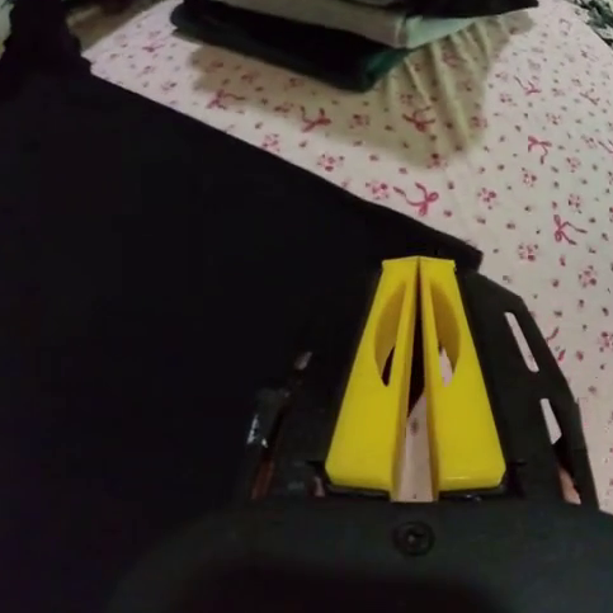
Q1. Is it the case that the spot at pixel (250,551) lies farther from the camera than the spot at pixel (135,263)? (yes/no)
A1. No.

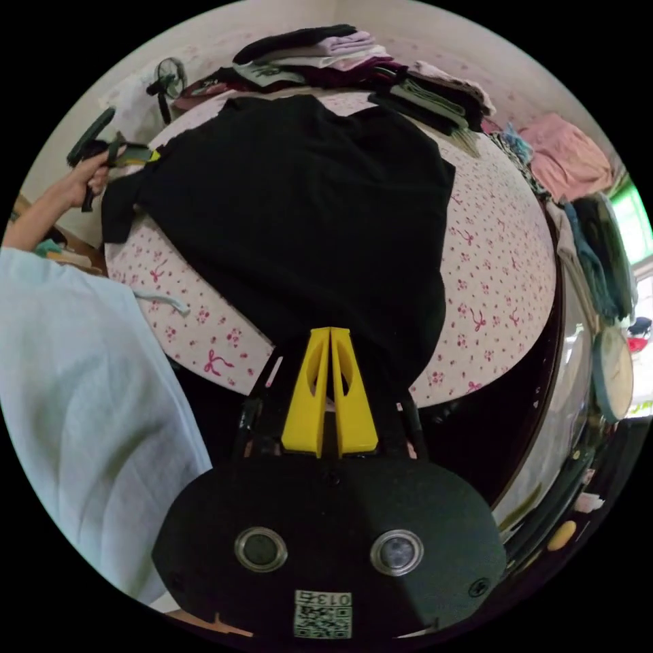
Q2. Is it the case that the spot at pixel (375,381) lies farther from the camera than the spot at pixel (433,290)? (yes/no)
A2. No.

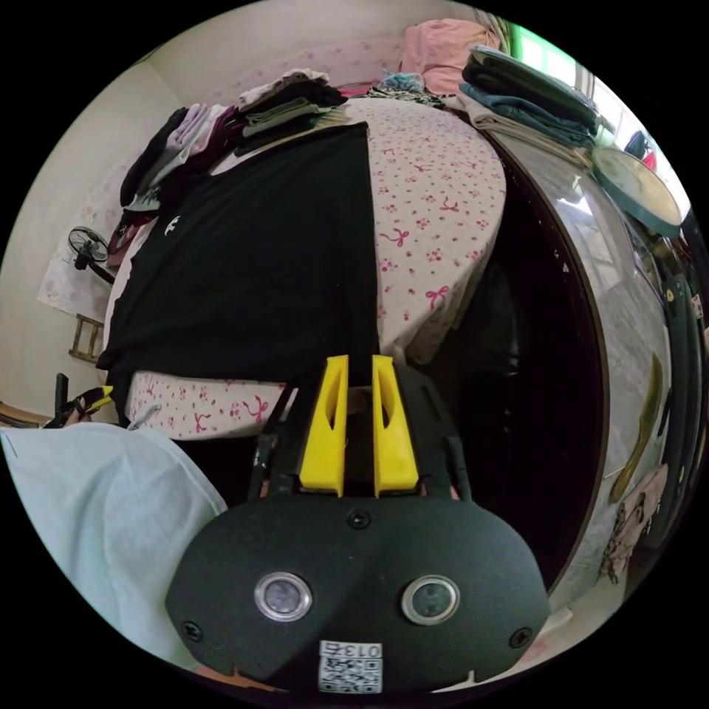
Q3. Is it the case that the spot at pixel (466,255) lies farther from the camera than the spot at pixel (190,379)? (yes/no)
A3. No.

